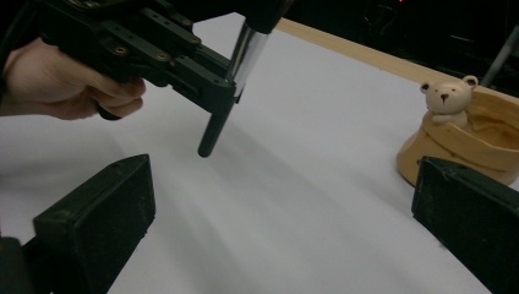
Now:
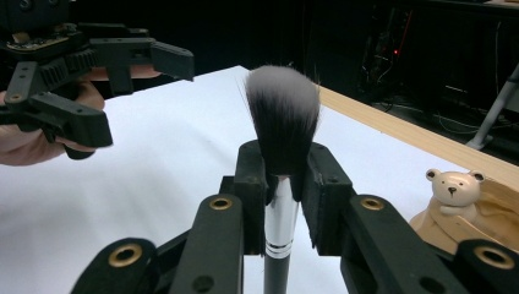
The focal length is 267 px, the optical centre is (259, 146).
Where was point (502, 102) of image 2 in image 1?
[509, 48]
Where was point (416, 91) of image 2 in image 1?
[420, 42]
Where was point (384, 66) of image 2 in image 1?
[388, 17]
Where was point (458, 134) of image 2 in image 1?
hidden
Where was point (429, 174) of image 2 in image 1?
[423, 87]
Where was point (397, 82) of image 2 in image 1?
[400, 34]
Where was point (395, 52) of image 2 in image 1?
[400, 0]
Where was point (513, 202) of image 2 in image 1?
[504, 113]
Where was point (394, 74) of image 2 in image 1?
[398, 25]
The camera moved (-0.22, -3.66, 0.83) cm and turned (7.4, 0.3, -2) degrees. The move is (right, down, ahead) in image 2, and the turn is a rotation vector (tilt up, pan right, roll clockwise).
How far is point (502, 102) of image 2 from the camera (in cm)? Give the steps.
Match in image 1: (509, 48)
Lens distortion: small
With the camera's turn undone = (509, 48) rotated by (-7.4, -0.3, 2) degrees = (500, 94)
Disparity in y = 94 - 102 = -8 px, too small to triangulate
Depth ≈ 126.2 cm
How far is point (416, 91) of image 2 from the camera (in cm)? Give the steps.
Match in image 1: (420, 42)
Lens distortion: small
With the camera's turn undone = (420, 42) rotated by (-7.4, -0.3, 2) degrees = (415, 86)
Disparity in y = 86 - 91 = -5 px, too small to triangulate
Depth ≈ 184.0 cm
